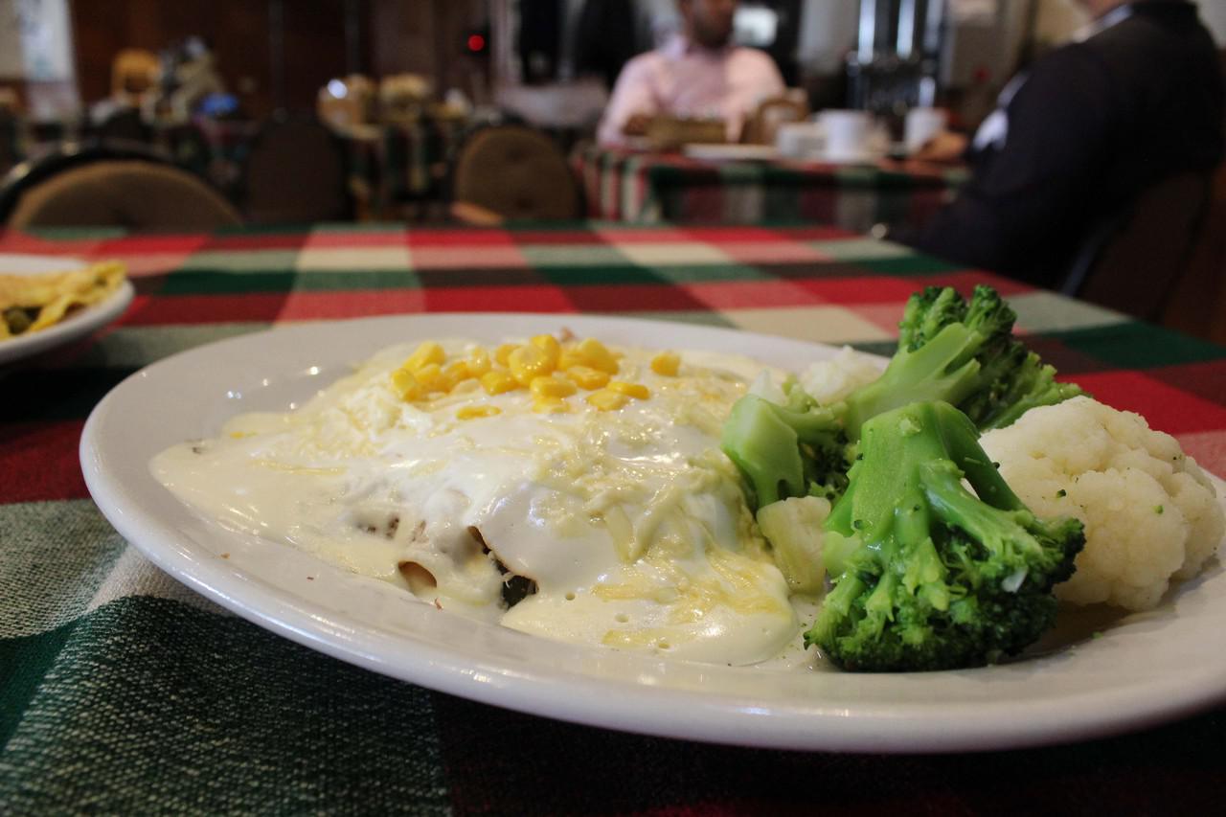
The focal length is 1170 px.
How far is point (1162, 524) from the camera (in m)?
0.248
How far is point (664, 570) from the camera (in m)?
0.266
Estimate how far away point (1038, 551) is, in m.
0.236
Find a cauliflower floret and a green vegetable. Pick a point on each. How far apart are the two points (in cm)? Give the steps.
Cauliflower floret: pixel (840, 375), depth ~ 30.9 cm
Green vegetable: pixel (914, 374), depth ~ 29.7 cm
Gap across the image ~ 1.6 cm
Depth gap = 30.9 - 29.7 = 1.2 cm
Straight-line distance = sqrt(gap across the image**2 + depth gap**2) = sqrt(1.6**2 + 1.2**2) = 2.0 cm
